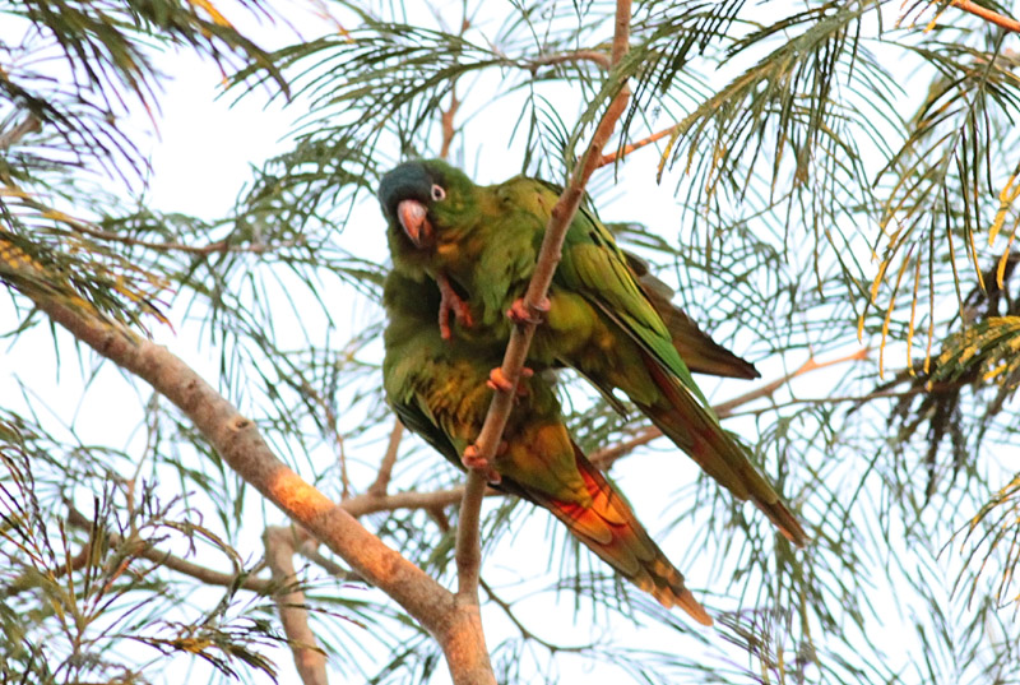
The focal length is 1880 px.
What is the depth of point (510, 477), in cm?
110.5
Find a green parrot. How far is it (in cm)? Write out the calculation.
Location: (574, 306)
Opposite edges: (394, 169), (803, 532)
Size in pixels = √((803 - 394)² + (532 - 169)²) = 547 px
True size ≈ 31.0 cm
Depth = focal length × true size / size in pixels = 1880 × 31.0 / 547 = 106.5 cm
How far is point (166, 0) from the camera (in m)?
0.789
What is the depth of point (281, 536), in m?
1.218
